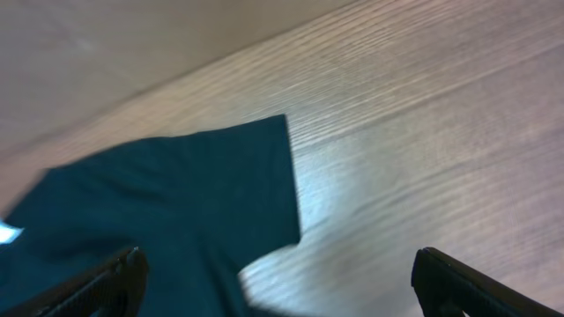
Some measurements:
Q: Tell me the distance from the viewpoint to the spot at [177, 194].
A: It's roughly 14.3 in from the lens.
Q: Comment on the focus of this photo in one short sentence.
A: The photo is soft and blurry, with little fine detail visible.
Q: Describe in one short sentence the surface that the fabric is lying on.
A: The fabric is lying on a brownish surface that looks like wood with a streaky grain.
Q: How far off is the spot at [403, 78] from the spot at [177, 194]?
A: The distance is about 12.6 in.
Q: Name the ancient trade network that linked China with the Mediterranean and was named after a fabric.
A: The Silk Road
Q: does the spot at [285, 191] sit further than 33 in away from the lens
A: No.
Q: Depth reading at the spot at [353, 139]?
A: It's about 13.7 in away.
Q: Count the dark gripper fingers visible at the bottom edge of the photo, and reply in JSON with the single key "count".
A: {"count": 2}
